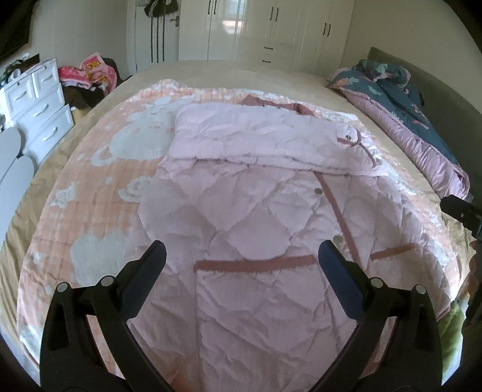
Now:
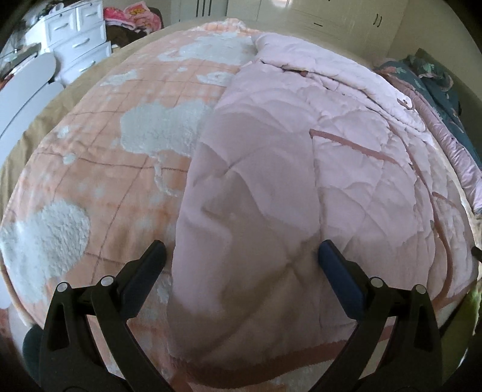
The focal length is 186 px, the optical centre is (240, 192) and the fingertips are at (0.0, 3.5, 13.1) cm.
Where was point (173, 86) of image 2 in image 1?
[101, 210]
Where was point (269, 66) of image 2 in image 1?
[179, 163]
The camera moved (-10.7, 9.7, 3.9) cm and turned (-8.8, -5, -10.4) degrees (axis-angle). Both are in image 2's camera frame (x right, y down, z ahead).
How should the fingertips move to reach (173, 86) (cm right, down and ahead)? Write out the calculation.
Match in image 1: (101, 210)
Lens distortion: too large to triangulate
Depth ~ 20.9 cm
Right of the camera ~ -9.0 cm
Down from the camera ~ -14.2 cm
From the fingertips = (right, down, depth) - fingertips = (-9.0, -14.2, 20.9) - (0.0, 3.5, 13.1) = (-9.0, -17.7, 7.8) cm
Between the fingers? no
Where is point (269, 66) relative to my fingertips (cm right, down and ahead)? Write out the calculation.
Match in image 1: (179, 163)
Lens distortion: too large to triangulate
Depth ~ 24.3 cm
Right of the camera ~ 4.6 cm
Down from the camera ~ -19.9 cm
From the fingertips = (right, down, depth) - fingertips = (4.6, -19.9, 24.3) - (0.0, 3.5, 13.1) = (4.6, -23.4, 11.2) cm
Between the fingers? no
